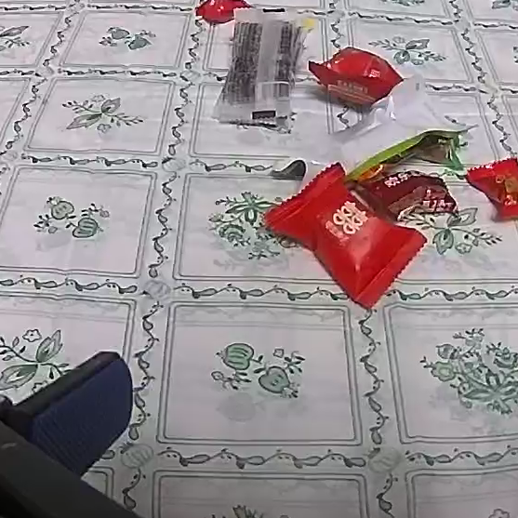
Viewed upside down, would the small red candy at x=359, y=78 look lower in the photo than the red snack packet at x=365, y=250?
yes
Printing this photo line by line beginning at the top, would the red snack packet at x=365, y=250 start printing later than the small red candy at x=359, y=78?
yes
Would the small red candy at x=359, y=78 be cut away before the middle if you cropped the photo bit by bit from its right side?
yes
